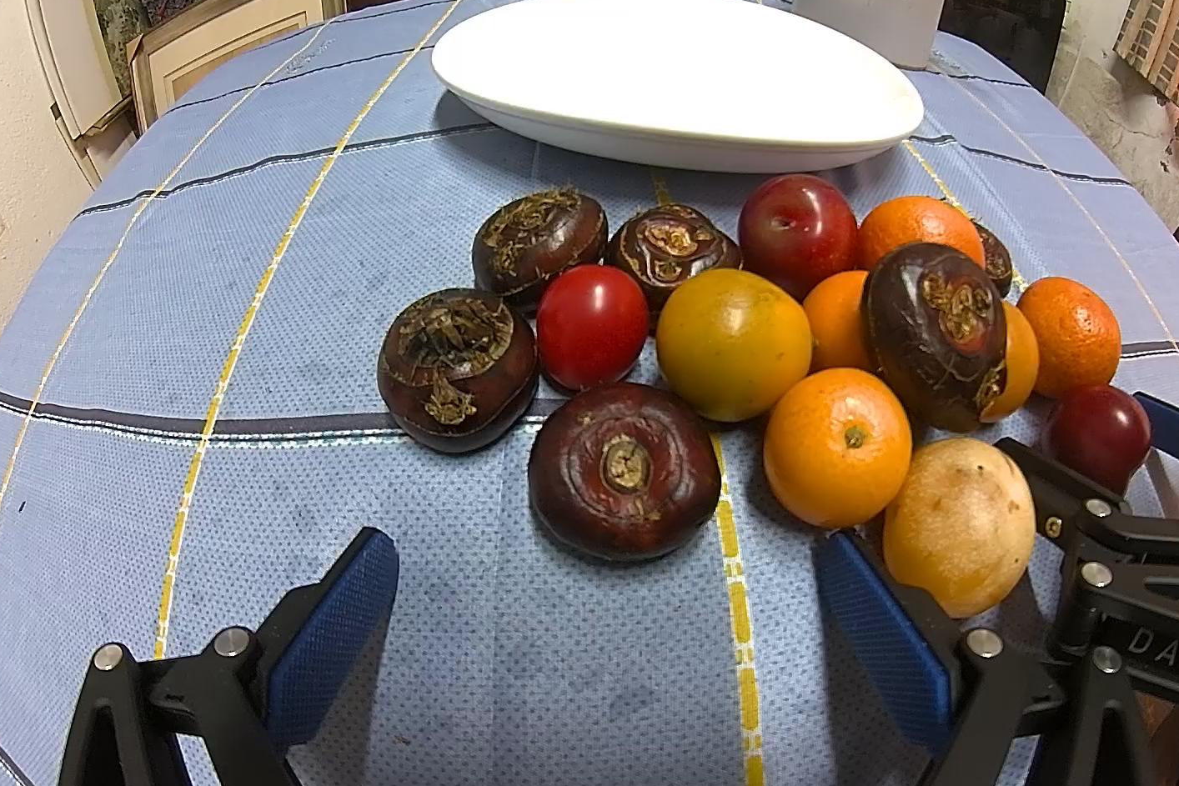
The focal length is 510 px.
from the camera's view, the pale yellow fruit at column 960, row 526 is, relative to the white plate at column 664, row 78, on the right.
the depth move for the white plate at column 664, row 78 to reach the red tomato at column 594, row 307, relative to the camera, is closer
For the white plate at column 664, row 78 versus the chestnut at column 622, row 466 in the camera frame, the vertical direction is up.
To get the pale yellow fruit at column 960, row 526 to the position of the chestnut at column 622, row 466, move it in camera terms 70 millimetres left, 13 millimetres up and 18 millimetres forward.
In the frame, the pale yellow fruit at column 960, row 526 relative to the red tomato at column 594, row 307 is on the right.
